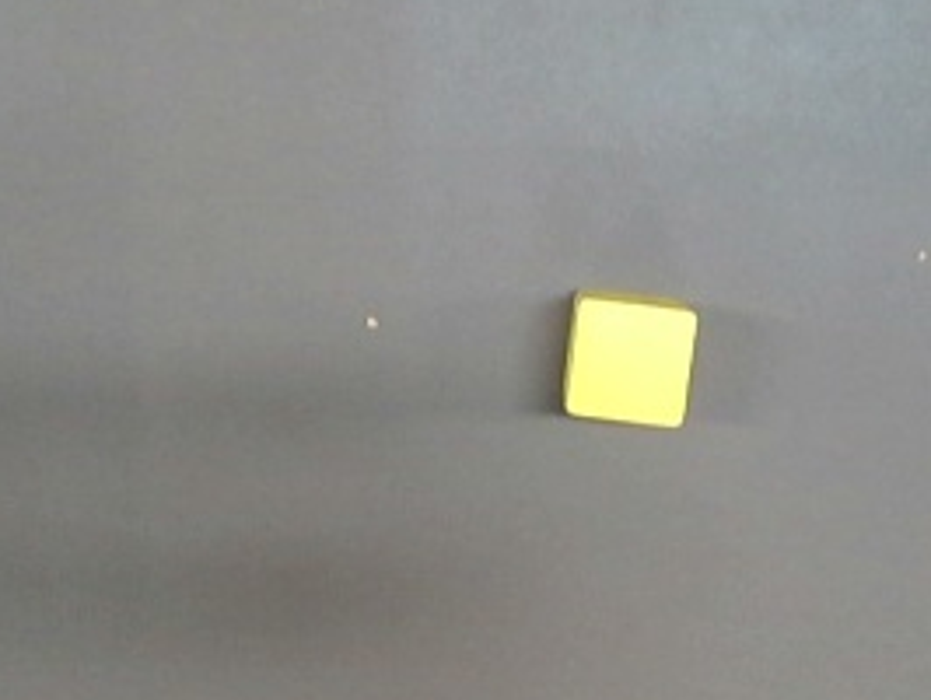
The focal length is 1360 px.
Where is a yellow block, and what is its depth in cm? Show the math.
Location: (624, 341)
Opposite edges: (622, 422), (637, 297)
Apparent span = √((637 - 622)² + (422 - 297)²) = 126 px
Real span ≈ 5.2 cm
Depth = focal length × real span / apparent span = 1360 × 5.2 / 126 = 56.1 cm
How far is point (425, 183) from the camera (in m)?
0.600
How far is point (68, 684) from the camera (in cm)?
64.8
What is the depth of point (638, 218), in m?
0.600
